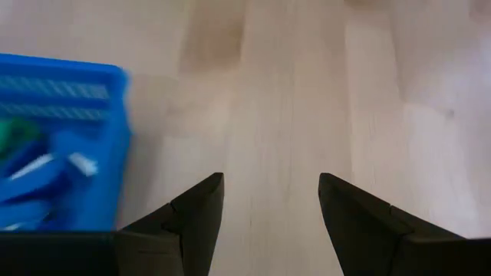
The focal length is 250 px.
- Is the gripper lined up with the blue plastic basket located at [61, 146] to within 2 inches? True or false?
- False.
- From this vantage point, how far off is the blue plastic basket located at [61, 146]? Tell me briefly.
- The distance between the lens and the blue plastic basket located at [61, 146] is 6.2 inches.
